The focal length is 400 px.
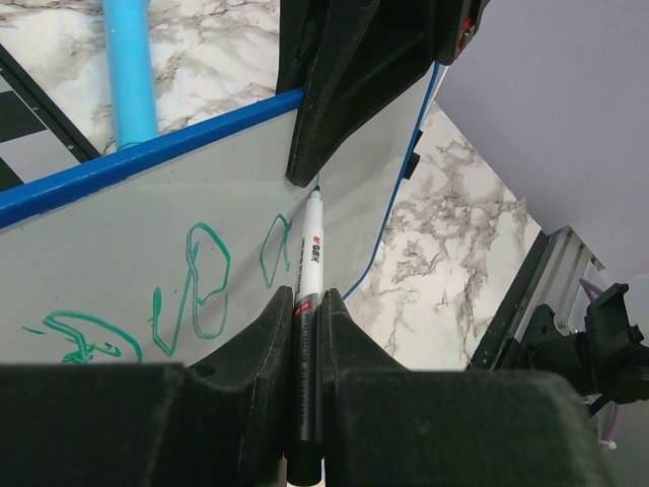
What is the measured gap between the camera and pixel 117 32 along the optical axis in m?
0.33

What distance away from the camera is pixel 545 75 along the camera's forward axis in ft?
1.86

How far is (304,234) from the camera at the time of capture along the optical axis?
0.546 ft

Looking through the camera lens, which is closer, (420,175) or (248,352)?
(248,352)

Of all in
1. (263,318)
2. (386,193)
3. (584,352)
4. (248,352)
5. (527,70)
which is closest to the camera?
(248,352)

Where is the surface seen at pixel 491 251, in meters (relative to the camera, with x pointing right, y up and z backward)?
(0.216, -0.004, -0.520)

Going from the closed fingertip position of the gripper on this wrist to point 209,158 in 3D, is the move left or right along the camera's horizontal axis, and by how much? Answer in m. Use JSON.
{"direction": "left", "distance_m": 0.030}

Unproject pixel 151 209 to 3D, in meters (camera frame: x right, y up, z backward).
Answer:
(-0.051, 0.011, -0.114)

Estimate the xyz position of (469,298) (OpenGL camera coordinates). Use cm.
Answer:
(16.2, -5.8, -45.3)

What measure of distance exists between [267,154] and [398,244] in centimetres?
30.2

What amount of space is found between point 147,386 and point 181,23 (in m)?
0.47

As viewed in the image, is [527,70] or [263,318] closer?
[263,318]

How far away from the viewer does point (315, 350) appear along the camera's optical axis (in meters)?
0.09

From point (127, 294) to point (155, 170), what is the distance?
0.138 ft

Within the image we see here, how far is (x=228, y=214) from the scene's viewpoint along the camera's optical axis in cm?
14.7

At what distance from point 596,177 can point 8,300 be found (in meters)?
0.70

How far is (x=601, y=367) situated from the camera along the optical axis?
359 mm

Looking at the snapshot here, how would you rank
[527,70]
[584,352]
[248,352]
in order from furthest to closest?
[527,70] → [584,352] → [248,352]

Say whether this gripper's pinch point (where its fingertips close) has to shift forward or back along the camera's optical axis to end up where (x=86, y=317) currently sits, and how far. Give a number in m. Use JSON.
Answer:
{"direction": "back", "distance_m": 0.035}

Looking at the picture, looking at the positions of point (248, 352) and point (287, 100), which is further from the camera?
point (287, 100)

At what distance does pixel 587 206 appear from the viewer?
2.036 feet

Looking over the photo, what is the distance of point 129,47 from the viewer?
322 millimetres

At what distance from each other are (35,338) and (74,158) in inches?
8.23

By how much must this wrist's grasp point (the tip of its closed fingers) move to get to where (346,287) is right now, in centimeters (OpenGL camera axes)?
(2.3, -1.5, -19.9)

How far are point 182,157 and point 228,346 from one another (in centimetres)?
5.7

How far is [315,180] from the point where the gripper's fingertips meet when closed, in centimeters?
6.8

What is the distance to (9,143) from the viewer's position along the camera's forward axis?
251mm
